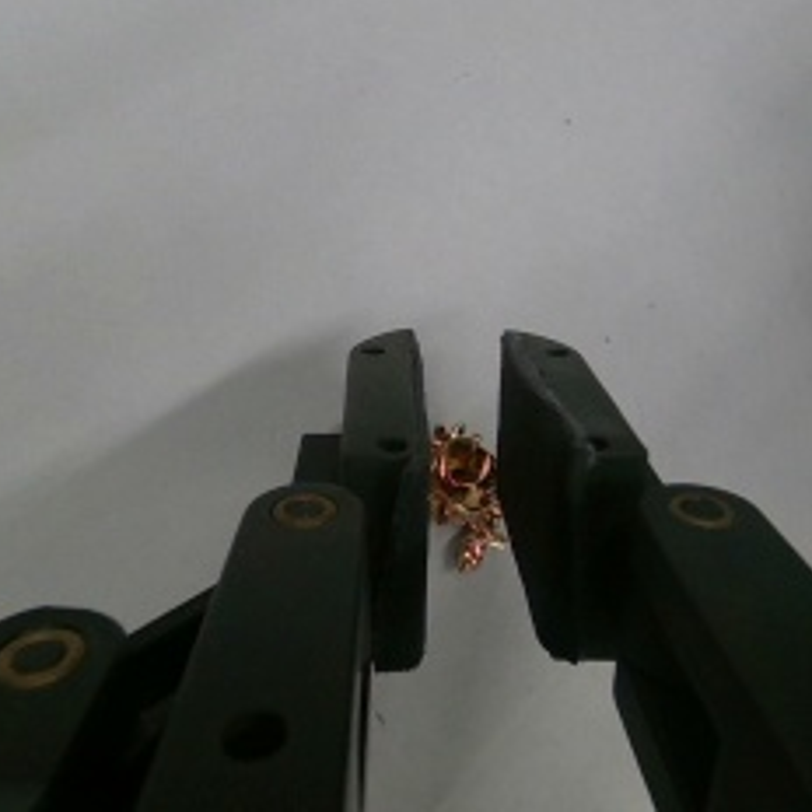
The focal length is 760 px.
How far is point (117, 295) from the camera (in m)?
0.100
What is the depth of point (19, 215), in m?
0.097
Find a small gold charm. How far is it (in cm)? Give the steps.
Pixel: (463, 467)
Edges: (455, 425), (475, 567)
Span in pixels = sqrt((475 - 455)^2 + (567 - 425)^2) = 143 px
Real span ≈ 2.2 cm
Distance from the camera = focal length * real span / span in pixels = 760 * 2.2 / 143 = 11.7 cm
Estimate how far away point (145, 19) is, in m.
0.109
